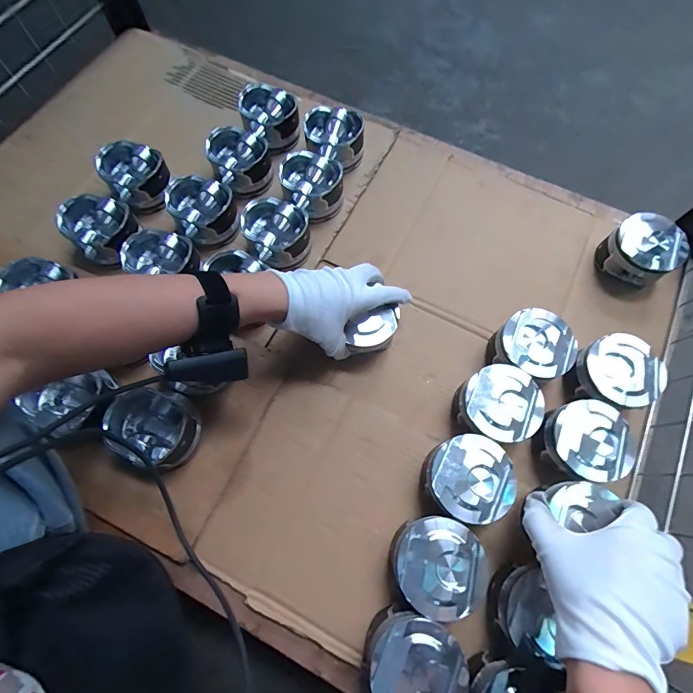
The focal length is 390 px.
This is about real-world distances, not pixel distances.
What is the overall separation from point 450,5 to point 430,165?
834 mm

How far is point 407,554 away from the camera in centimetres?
36.4

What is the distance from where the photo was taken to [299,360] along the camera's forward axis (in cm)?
47.8

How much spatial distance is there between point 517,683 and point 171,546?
341 mm

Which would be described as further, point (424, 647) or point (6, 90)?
point (6, 90)

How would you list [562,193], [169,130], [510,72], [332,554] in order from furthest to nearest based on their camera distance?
[510,72]
[169,130]
[562,193]
[332,554]

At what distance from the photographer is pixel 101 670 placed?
0.839 feet

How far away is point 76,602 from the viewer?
0.847ft

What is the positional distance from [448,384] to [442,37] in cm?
107.8

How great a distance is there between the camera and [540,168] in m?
0.840

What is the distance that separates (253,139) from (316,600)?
58.3 centimetres

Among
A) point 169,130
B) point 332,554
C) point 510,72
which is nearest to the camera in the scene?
point 332,554

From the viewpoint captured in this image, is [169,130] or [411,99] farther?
[411,99]

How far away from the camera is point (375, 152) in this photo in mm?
591

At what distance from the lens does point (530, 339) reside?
0.452 meters

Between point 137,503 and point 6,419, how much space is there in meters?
0.190

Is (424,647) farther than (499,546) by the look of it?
No

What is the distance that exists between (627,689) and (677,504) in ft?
0.687

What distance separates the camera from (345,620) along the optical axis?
1.279 ft

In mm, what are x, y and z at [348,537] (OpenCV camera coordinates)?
(2, 208, 424)

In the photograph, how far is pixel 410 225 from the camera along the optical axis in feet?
1.851

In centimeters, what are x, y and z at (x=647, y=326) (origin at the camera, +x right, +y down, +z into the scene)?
(39.8, -2.6, 51.3)

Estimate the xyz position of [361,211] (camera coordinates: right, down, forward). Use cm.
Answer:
(2.1, -19.6, 56.5)
